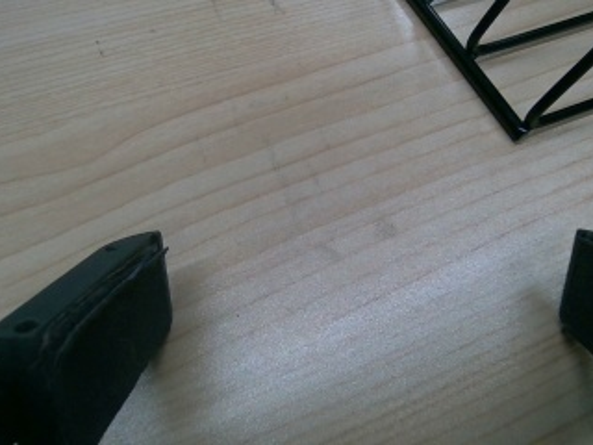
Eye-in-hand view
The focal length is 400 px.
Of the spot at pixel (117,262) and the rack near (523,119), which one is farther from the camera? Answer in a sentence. Between the rack near (523,119) and the spot at pixel (117,262), the object deeper in the scene is the rack near (523,119).
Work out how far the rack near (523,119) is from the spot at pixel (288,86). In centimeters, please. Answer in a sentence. Measured point to point, the rack near (523,119) and the spot at pixel (288,86) are 7.4cm apart.
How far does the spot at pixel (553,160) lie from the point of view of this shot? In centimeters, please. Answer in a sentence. The camera is separated from the spot at pixel (553,160) by 11.1cm.
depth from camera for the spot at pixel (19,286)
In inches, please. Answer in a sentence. In this image, the depth of the spot at pixel (19,286) is roughly 4.1in.
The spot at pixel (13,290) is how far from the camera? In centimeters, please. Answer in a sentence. Relative to the camera, the spot at pixel (13,290) sits at a depth of 10.5cm.
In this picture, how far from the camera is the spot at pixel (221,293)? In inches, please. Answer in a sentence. The distance from the camera to the spot at pixel (221,293) is 4.0in.
